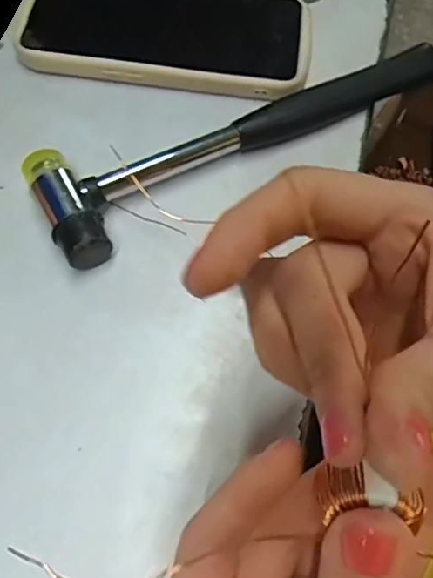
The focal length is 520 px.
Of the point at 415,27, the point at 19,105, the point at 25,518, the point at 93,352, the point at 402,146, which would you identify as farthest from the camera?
the point at 415,27

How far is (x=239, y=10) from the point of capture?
30.7 centimetres

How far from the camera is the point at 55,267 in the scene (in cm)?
25.0

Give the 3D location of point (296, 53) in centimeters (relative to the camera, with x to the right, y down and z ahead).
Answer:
(4.7, -13.7, 29.7)

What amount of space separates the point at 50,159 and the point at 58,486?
0.148 meters

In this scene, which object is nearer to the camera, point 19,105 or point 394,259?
point 394,259

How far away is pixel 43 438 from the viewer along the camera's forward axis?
0.214m

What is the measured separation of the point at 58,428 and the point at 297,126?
7.47 inches

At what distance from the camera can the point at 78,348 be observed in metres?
0.233

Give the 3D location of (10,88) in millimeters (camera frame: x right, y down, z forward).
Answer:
(-116, -113, 292)

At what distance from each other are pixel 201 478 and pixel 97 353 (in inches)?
2.78

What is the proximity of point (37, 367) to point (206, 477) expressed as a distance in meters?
0.088

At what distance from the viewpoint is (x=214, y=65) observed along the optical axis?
0.942 feet

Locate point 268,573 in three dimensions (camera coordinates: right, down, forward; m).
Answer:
(0.017, 0.093, 0.170)

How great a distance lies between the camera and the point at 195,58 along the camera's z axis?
0.289 metres

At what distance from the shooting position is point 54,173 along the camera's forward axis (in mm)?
244

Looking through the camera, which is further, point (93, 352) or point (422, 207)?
point (93, 352)

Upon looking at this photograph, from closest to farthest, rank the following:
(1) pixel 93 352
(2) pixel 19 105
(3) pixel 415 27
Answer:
(1) pixel 93 352
(2) pixel 19 105
(3) pixel 415 27

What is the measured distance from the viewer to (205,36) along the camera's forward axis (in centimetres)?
29.9

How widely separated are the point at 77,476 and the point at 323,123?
0.696ft

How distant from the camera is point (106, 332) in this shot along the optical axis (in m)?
0.235

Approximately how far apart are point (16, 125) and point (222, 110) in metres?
0.112

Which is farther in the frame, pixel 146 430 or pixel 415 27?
pixel 415 27
